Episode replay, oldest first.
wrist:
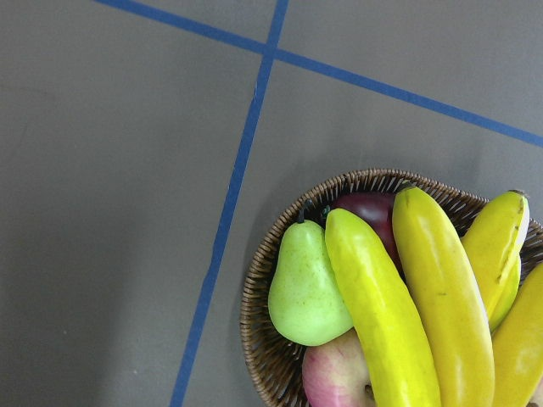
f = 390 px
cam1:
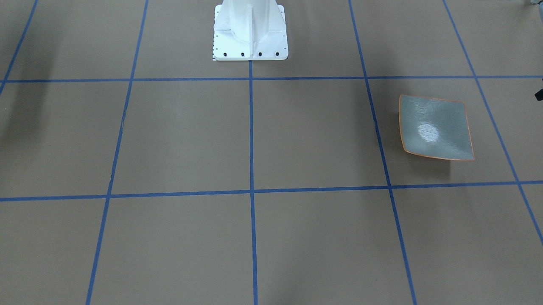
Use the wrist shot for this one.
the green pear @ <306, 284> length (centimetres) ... 8.4
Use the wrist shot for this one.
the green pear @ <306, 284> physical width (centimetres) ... 5.2
